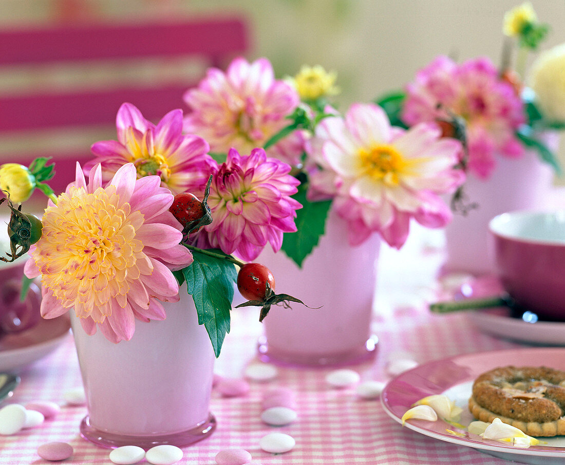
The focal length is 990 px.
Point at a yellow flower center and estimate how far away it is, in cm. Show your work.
Location: (91, 250)
Edge pixels: (91, 194), (91, 316)
Size in the image = 316 − 194 = 122 px
Physical size ≈ 7.0 cm
Distance from the camera = focal length × physical size / size in the image = 990 × 7.0 / 122 = 56.8 cm
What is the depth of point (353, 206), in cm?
71.6
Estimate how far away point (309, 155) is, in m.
0.733
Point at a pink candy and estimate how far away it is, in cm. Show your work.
Location: (55, 451)
Edge pixels: (37, 451), (73, 451)
Size in the image = 73 − 37 = 36 px
Physical size ≈ 2.2 cm
Distance from the camera = focal length × physical size / size in the image = 990 × 2.2 / 36 = 60.5 cm
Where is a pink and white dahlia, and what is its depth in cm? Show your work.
Location: (109, 253)
Edge pixels: (89, 332), (131, 165)
Size in the image = √((131 − 89)² + (332 − 165)²) = 172 px
Physical size ≈ 10.0 cm
Distance from the camera = focal length × physical size / size in the image = 990 × 10.0 / 172 = 57.6 cm
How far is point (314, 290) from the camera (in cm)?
74.2
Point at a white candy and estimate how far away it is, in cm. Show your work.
Location: (278, 415)
Edge pixels: (261, 416), (297, 415)
Size in the image = √((297 − 261)² + (416 − 415)²) = 36 px
Physical size ≈ 2.4 cm
Distance from the camera = focal length × physical size / size in the image = 990 × 2.4 / 36 = 66.0 cm
